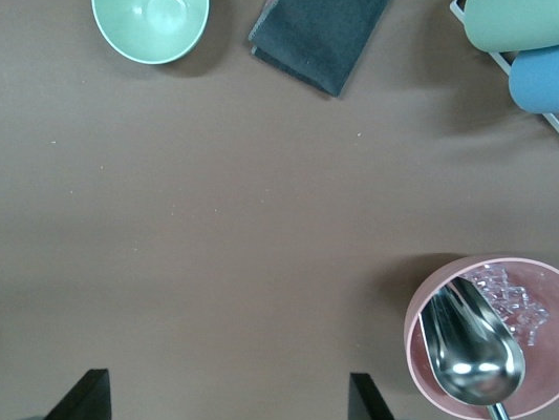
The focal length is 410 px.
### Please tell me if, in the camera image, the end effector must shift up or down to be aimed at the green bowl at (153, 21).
up

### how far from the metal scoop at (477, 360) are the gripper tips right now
15 inches

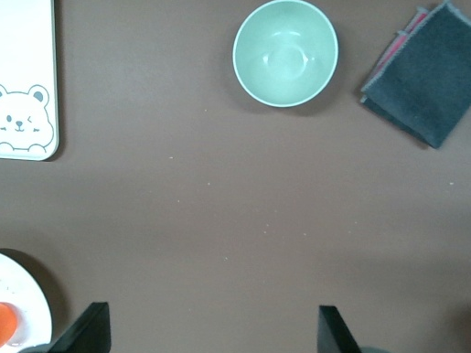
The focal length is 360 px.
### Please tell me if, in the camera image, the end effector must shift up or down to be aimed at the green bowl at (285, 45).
up

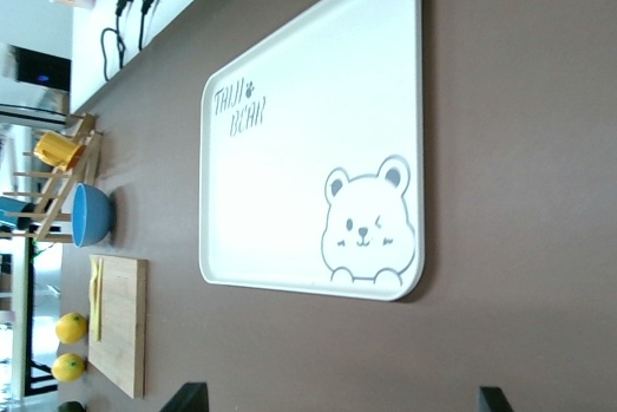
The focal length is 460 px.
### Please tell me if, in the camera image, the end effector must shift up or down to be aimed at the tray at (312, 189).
up

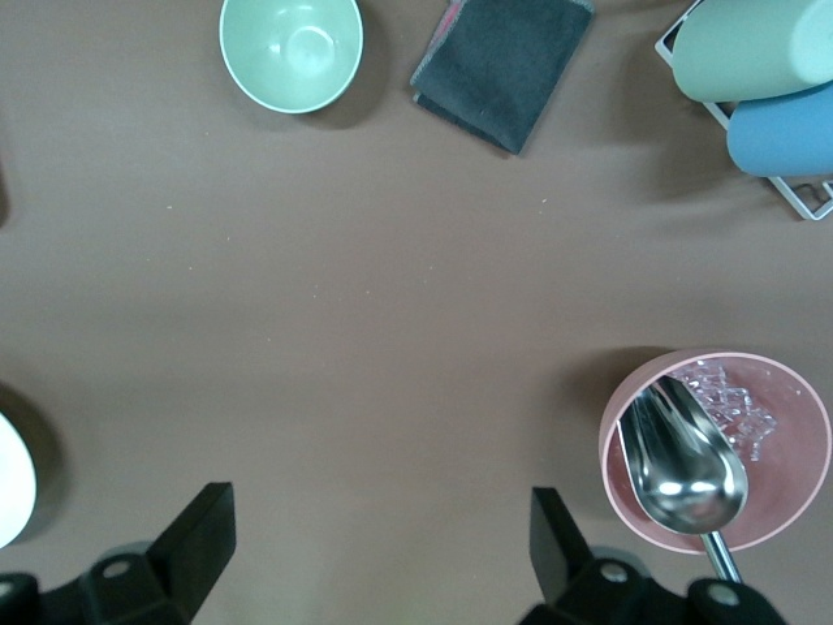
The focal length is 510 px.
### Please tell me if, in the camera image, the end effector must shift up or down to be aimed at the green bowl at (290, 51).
up

